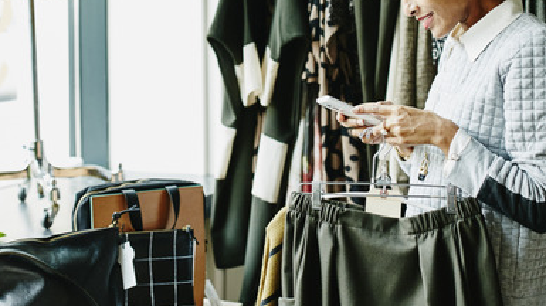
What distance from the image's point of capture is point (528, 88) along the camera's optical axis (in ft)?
4.73

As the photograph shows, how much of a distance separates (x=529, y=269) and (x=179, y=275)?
70 cm

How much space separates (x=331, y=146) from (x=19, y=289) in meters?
0.94

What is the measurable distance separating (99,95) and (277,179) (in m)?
0.81

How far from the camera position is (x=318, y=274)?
150 centimetres

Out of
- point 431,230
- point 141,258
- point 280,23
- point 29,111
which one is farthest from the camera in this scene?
point 29,111

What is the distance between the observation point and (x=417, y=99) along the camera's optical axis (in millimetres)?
2142

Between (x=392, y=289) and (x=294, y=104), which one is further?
(x=294, y=104)

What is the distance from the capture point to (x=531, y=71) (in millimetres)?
1443

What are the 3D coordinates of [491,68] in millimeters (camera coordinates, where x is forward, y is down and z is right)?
(1508, -139, 361)

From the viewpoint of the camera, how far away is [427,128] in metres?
1.51

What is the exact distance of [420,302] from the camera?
4.65 feet

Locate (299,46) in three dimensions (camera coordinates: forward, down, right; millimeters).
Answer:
(2320, -270, 68)

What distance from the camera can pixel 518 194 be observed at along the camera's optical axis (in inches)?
56.3

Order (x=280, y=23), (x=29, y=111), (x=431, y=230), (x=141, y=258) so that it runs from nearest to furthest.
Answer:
(x=431, y=230) → (x=141, y=258) → (x=280, y=23) → (x=29, y=111)

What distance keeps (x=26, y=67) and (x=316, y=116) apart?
3.12ft

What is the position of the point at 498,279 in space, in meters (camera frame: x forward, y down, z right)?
(1.42, 0.20, 0.35)

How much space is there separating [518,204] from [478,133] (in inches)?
6.1

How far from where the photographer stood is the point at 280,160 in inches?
93.2

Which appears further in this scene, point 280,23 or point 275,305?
point 280,23

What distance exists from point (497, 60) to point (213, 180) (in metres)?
1.41

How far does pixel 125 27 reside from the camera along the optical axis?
2.86 m

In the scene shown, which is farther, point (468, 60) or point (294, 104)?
point (294, 104)
